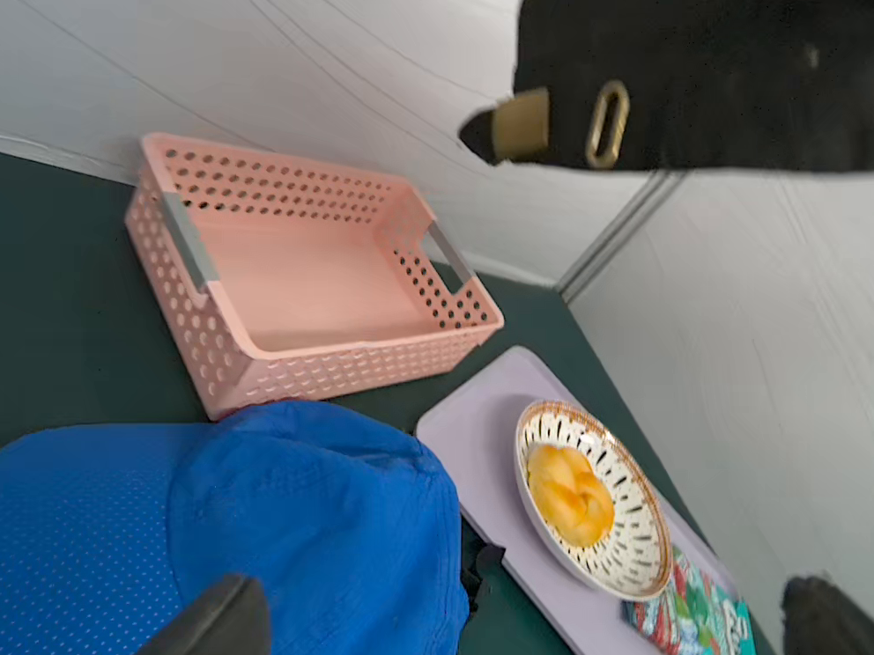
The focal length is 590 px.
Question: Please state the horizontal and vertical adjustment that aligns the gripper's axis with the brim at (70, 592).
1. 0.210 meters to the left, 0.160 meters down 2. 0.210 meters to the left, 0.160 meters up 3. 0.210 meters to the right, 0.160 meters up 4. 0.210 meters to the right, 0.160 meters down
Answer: 1

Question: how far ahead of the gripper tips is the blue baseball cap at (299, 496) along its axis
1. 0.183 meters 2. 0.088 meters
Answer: 1

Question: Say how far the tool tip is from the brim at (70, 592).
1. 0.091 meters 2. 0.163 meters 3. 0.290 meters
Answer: 3

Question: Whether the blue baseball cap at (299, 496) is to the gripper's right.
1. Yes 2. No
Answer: 2

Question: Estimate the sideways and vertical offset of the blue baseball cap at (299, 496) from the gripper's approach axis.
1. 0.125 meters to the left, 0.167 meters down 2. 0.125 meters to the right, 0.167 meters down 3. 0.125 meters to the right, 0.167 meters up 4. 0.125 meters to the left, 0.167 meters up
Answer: 1

